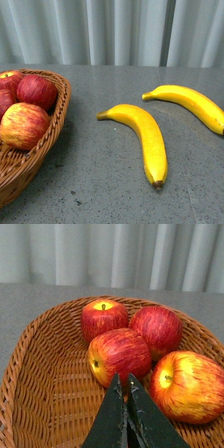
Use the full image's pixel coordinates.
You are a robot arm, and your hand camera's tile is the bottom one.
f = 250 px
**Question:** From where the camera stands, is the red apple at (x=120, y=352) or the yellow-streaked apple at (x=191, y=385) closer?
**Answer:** The yellow-streaked apple, I think.

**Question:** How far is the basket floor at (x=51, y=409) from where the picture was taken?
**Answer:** That's 0.272 m.

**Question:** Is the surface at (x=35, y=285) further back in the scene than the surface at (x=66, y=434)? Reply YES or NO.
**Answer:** YES

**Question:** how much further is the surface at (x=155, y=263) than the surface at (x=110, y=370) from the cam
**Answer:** Estimated 0.348 m.

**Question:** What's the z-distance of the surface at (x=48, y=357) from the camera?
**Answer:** About 0.324 m.

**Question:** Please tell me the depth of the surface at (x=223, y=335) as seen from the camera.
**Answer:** Around 0.464 m.

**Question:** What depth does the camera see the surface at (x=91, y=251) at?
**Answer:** Around 0.617 m.

